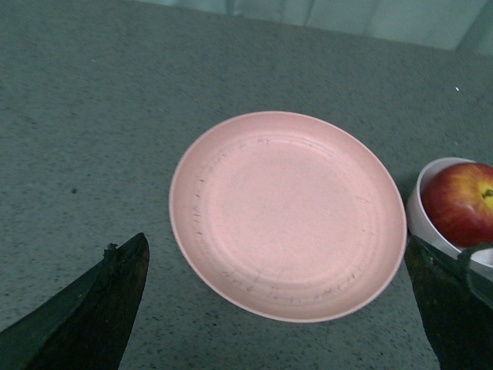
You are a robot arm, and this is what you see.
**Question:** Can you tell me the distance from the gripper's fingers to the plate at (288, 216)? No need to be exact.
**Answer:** Something like 21 cm.

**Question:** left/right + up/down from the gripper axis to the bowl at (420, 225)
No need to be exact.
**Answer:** Move 15 cm right and 11 cm down.

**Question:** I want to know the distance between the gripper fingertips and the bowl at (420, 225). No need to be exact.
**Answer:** 24 cm.

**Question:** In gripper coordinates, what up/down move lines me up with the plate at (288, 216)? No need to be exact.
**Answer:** Move the gripper 11 cm down.

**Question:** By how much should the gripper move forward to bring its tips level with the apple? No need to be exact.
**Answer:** Something like 15 cm.

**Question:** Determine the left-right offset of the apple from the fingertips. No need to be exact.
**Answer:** That's 17 cm right.

